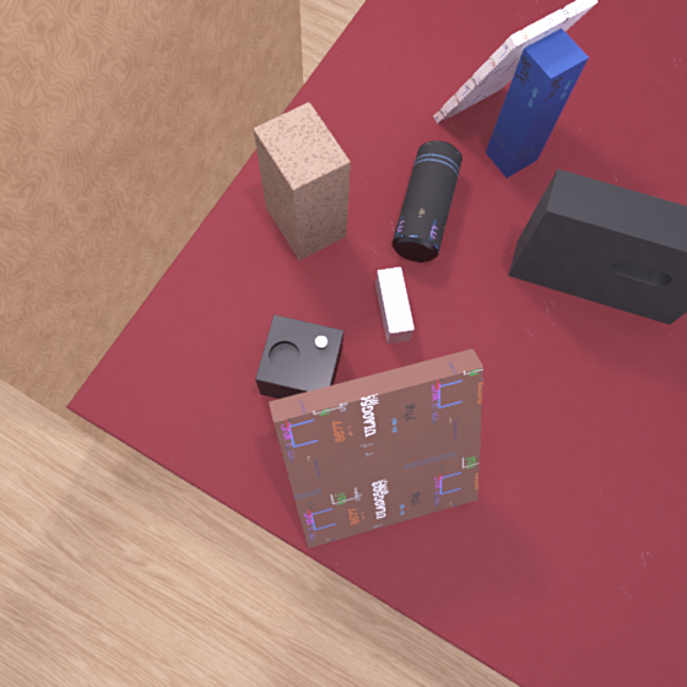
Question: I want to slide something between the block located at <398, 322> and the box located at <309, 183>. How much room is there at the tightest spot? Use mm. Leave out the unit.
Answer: 68

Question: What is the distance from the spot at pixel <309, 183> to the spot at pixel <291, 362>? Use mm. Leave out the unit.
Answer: 177

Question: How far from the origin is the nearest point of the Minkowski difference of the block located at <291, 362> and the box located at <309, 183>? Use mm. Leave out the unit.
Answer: 91

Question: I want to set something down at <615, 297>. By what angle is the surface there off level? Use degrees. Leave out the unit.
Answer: 90

